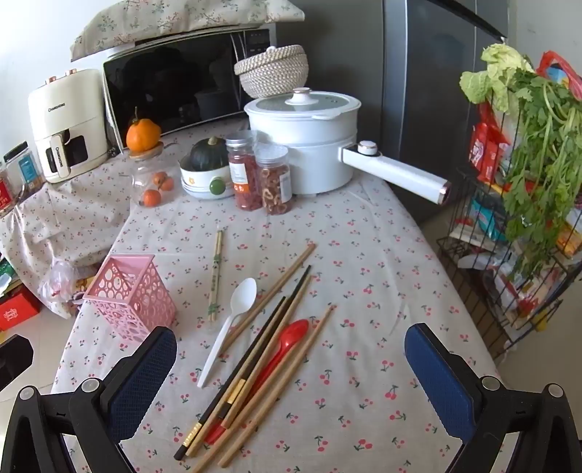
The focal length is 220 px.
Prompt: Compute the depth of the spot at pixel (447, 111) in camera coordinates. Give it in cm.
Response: 66.8 cm

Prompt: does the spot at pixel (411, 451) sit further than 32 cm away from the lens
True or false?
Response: False

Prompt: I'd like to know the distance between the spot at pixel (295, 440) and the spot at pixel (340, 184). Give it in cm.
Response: 46.5 cm

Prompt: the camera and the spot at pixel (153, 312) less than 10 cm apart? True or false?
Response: False

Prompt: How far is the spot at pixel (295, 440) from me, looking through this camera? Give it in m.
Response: 0.214 m

